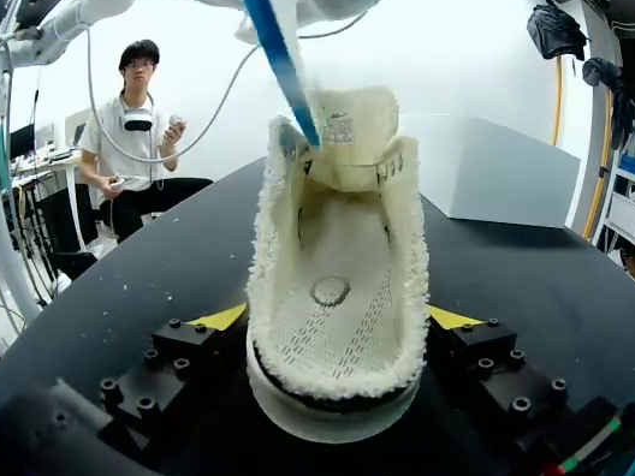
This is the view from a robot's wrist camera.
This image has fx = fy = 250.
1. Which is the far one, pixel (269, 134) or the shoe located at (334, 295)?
The shoe located at (334, 295) is farther.
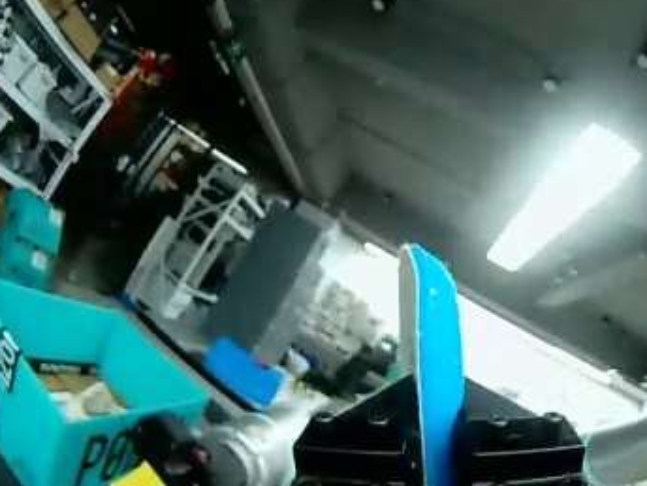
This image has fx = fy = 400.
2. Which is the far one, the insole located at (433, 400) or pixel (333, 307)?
Pixel (333, 307) is farther.
